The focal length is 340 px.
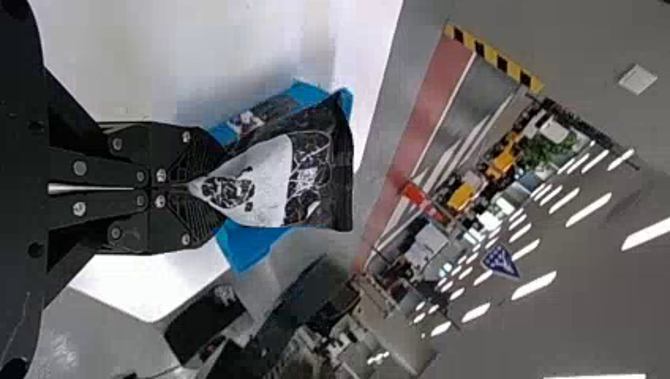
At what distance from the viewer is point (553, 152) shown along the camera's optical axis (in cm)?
981.8

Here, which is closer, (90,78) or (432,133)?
(90,78)

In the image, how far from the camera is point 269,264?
11.192 ft

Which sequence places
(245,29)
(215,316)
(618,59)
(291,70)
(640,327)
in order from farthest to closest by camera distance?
1. (640,327)
2. (215,316)
3. (618,59)
4. (291,70)
5. (245,29)

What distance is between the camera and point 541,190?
992.8cm

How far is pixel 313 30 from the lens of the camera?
435 mm

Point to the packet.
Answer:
(304, 179)

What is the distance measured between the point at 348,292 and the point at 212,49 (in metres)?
4.623

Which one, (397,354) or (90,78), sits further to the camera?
(397,354)

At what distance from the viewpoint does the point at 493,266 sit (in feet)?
16.337

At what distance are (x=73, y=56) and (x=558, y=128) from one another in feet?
36.207

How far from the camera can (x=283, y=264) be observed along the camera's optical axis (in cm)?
374.6

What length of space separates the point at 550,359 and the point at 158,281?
4.365m

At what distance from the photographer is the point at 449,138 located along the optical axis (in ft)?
17.257

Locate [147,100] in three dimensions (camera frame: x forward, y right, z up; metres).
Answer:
(0.338, -0.187, 0.088)

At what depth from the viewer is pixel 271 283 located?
12.741 feet

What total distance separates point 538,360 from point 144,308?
14.675ft

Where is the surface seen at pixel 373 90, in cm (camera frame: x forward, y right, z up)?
(66.5, 7.4, 19.0)
